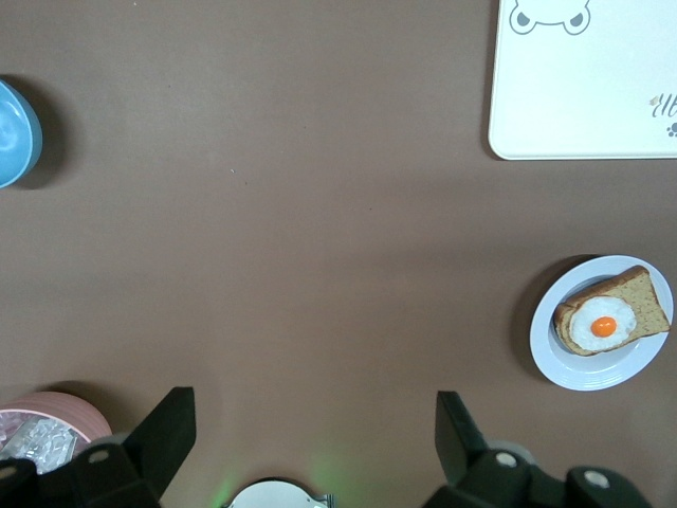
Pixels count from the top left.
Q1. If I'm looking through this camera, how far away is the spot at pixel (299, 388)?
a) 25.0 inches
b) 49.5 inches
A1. a

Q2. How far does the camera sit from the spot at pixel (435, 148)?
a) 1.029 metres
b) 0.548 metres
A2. b

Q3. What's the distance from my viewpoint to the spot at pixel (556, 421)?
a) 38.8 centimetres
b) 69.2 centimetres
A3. b

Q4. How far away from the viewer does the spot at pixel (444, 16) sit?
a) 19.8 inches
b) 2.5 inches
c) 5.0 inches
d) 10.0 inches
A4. a

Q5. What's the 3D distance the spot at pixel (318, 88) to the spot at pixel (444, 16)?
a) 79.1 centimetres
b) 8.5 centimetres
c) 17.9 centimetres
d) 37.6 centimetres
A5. c

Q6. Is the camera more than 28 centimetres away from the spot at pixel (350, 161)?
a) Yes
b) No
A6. a

